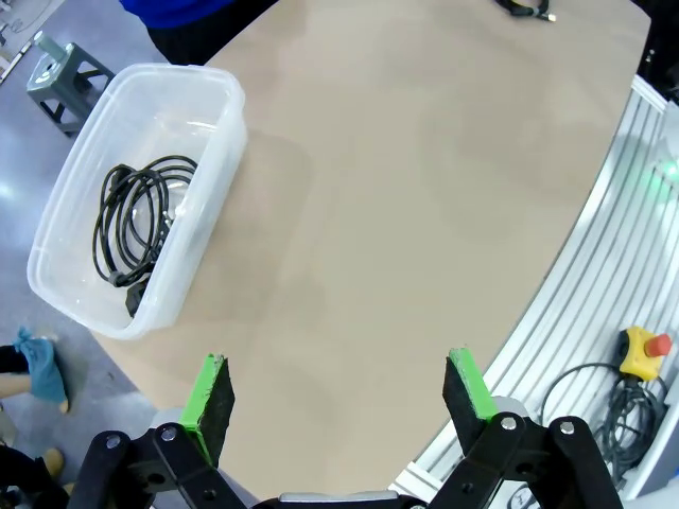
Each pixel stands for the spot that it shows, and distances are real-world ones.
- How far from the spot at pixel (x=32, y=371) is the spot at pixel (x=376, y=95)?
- 164.4cm.
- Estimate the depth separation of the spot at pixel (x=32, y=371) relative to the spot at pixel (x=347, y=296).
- 72.9cm.
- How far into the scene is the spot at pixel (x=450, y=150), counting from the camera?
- 49.0cm.
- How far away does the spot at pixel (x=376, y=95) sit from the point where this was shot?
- 51.5cm.
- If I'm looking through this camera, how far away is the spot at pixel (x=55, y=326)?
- 141.4cm.
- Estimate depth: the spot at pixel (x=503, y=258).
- 45.5cm.
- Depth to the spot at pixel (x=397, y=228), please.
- 47.2cm.
